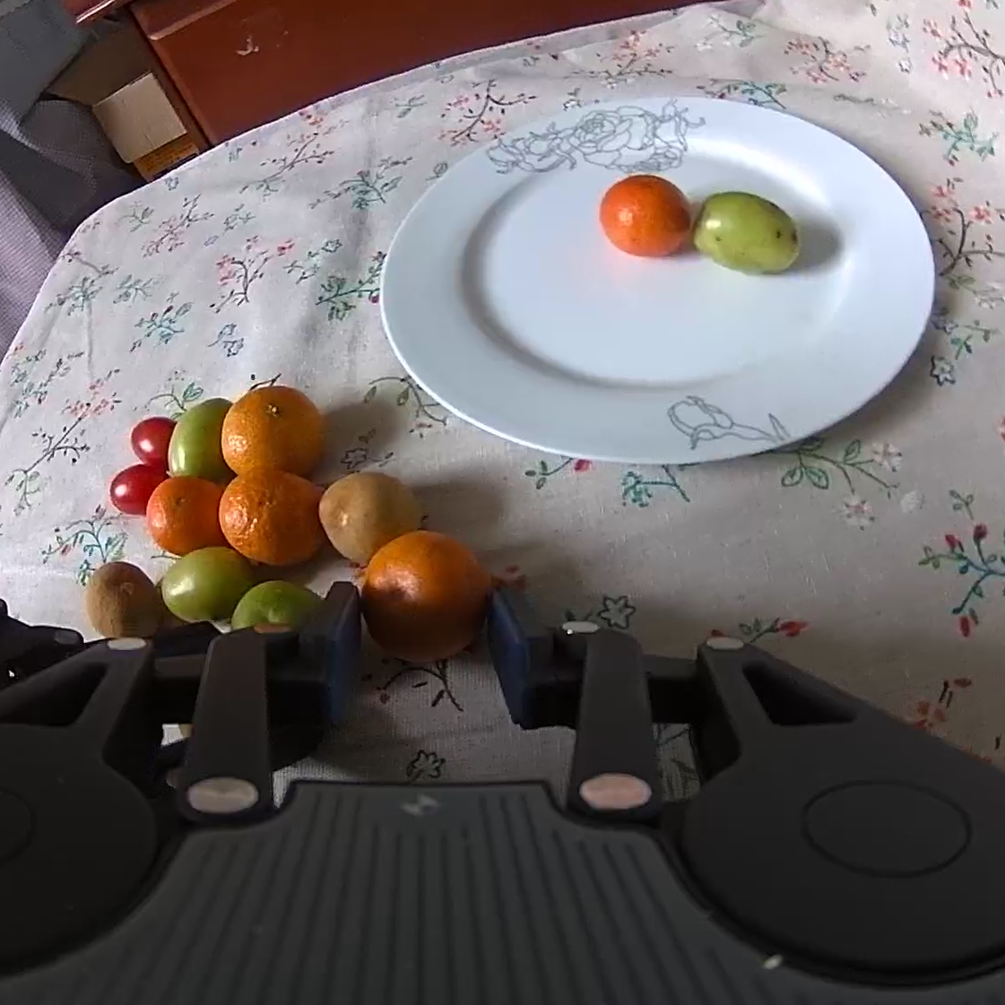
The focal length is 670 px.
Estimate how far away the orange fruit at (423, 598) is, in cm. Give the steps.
Physical size ≈ 2.9 cm
Opposite edges: (408, 661), (440, 535)
Size in pixels = √((440 - 408)² + (661 - 535)²) = 130 px
Depth = focal length · physical size / size in pixels = 670 · 2.9 / 130 = 14.9 cm
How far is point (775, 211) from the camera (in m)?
0.19
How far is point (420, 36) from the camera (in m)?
0.36
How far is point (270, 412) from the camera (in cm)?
21.2
